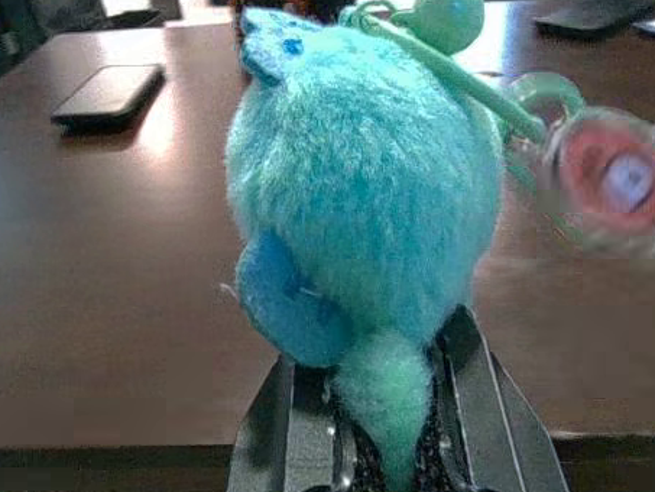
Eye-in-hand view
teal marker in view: no
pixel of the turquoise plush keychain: x=356, y=198
